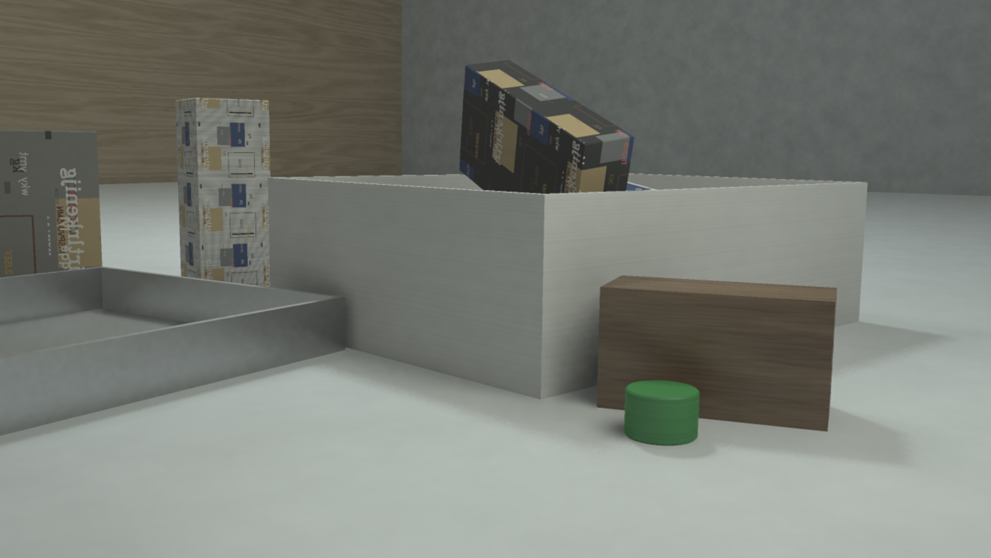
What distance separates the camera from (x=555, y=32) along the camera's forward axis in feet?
13.362

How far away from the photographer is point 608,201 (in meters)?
0.598

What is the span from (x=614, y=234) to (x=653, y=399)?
0.486 feet

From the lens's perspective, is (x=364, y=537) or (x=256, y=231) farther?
(x=256, y=231)

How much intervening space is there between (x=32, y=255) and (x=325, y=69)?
3.387 meters

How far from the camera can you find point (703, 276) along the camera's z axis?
0.678m

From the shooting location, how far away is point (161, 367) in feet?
1.874

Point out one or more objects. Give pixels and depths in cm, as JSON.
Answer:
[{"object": "box", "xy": [224, 189], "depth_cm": 93.4}]

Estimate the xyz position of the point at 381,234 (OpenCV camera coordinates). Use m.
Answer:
(-0.079, -0.030, 0.673)

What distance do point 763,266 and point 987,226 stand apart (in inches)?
56.59

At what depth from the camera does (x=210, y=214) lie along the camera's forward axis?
3.052 feet

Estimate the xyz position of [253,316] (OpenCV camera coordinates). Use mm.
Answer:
(-155, 24, 628)

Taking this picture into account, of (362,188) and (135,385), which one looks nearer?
(135,385)

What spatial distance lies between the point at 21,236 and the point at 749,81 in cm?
317.5

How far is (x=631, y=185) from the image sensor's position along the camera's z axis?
0.782 meters

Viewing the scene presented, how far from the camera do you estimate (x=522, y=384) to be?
585 mm

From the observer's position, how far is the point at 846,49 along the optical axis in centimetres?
344.1
